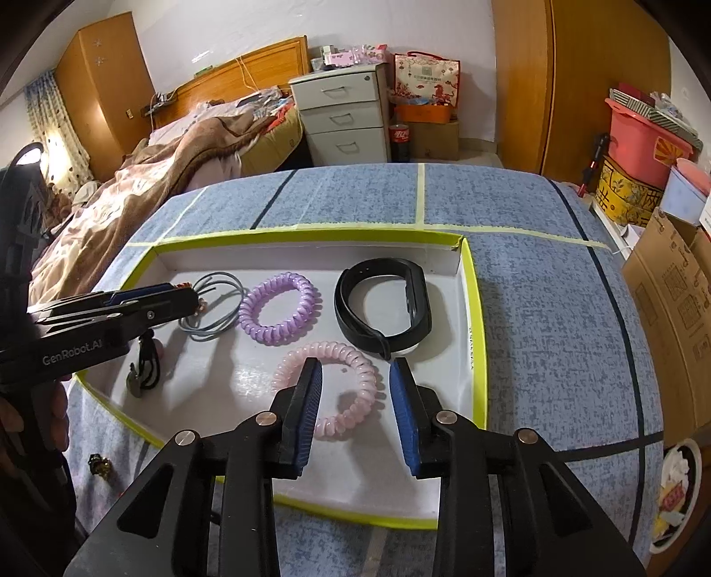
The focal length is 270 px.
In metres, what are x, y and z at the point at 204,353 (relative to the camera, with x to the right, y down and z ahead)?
(-0.101, 0.038, 0.163)

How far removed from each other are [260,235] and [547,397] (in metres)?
0.21

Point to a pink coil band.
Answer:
(333, 386)

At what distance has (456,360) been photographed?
0.14 meters

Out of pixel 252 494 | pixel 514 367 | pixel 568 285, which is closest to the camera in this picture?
pixel 252 494

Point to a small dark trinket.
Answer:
(99, 464)

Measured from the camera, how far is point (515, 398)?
11.6 centimetres

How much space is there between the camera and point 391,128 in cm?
117.5

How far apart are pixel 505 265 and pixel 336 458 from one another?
16.3 cm

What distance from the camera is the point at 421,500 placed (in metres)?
0.10

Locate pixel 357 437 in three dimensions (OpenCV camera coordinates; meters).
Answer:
(0.002, 0.067, 0.120)

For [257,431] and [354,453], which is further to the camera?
[354,453]

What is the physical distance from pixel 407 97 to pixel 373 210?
134.8cm

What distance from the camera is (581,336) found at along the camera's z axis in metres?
0.13

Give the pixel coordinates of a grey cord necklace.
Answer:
(218, 306)

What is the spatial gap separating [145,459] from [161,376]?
6.4cm

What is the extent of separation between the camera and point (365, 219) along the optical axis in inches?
8.81

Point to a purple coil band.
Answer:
(280, 310)

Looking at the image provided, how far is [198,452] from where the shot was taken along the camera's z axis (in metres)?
0.06

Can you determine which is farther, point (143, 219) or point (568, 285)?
point (143, 219)

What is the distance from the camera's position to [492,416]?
11.4cm

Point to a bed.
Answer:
(156, 177)

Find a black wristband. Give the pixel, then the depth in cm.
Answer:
[382,310], 16.4 cm
